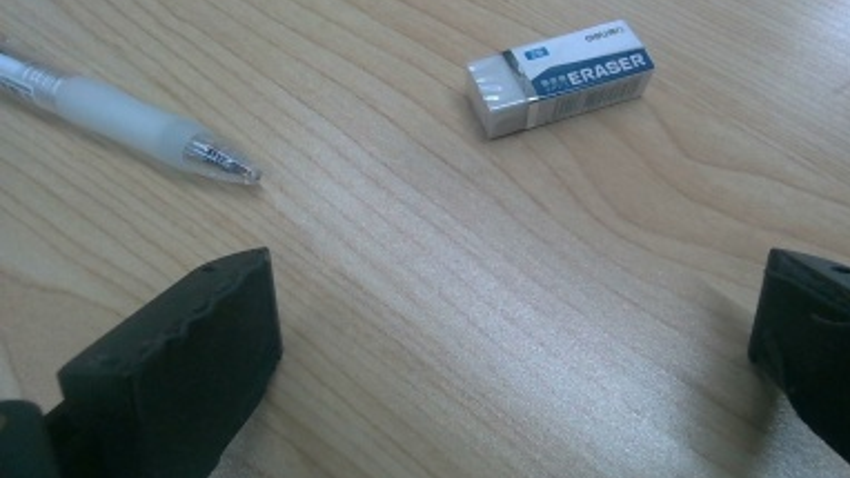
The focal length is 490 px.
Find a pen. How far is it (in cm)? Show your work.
Pixel: (90, 103)
Edges: (118, 141), (135, 100)
Size in the image = √((135 - 118)² + (141 - 100)²) = 44 px
True size ≈ 1.0 cm
Depth = focal length × true size / size in the image = 490 × 1.0 / 44 = 11.1 cm
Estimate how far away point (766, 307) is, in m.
0.080
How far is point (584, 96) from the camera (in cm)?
11.6
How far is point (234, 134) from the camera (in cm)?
12.1
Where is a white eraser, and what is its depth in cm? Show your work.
Pixel: (559, 76)
Edges: (549, 38), (570, 115)
Size in the image = √((570 - 549)² + (115 - 38)²) = 80 px
True size ≈ 2.0 cm
Depth = focal length × true size / size in the image = 490 × 2.0 / 80 = 12.2 cm
